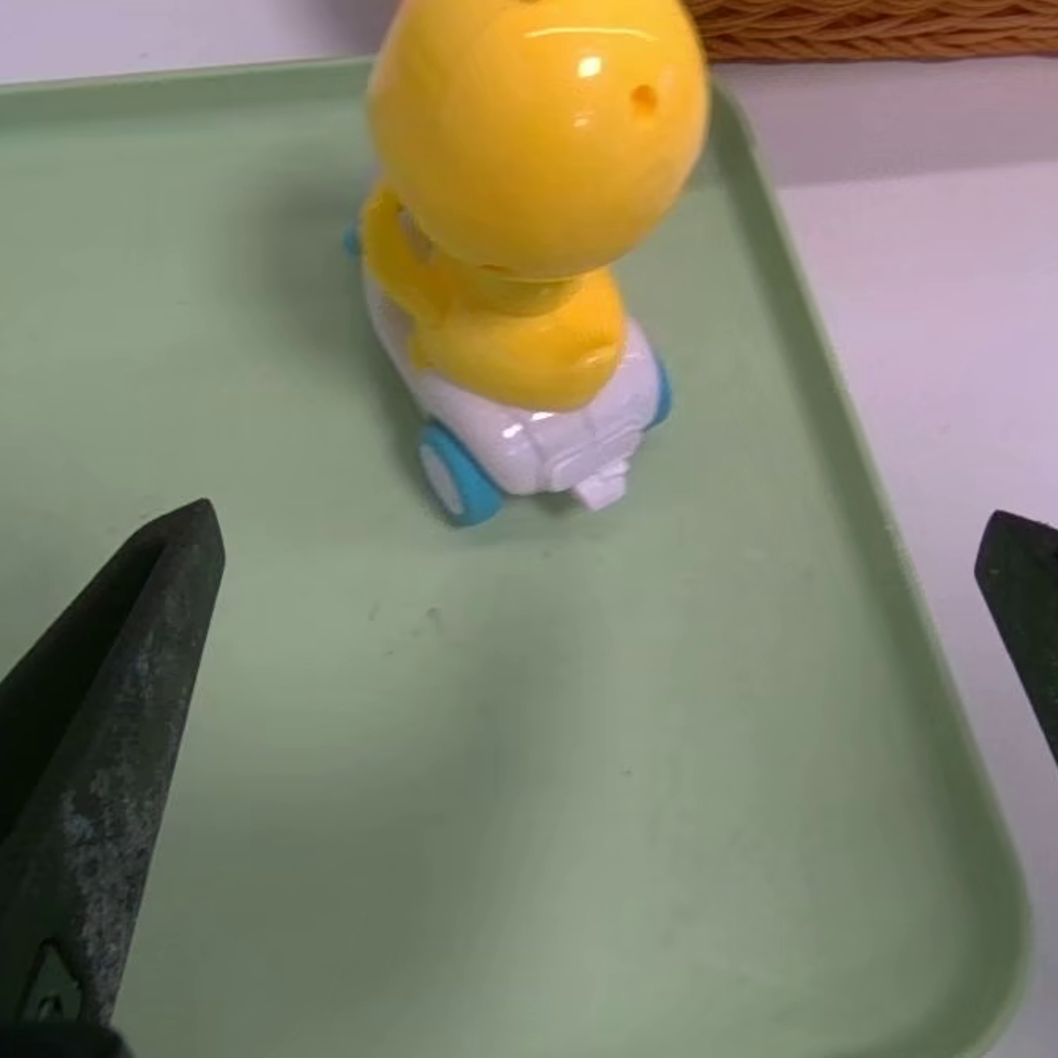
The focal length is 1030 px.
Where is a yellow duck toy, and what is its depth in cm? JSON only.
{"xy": [537, 100], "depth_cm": 14.4}
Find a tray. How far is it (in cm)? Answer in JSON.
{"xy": [586, 860], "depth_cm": 21.5}
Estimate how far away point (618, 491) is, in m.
0.23
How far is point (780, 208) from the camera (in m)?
0.27
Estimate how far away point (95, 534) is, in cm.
22.7
